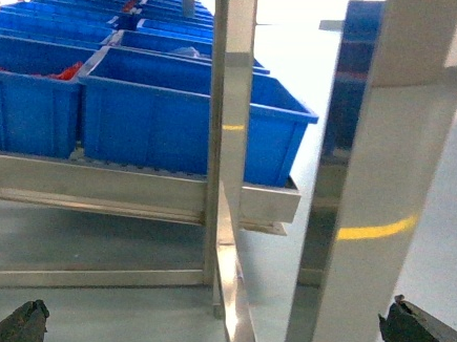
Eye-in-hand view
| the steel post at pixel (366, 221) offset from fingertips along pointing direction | 8.6 centimeters |
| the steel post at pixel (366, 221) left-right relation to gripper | right |
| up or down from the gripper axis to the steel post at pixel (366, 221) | down |
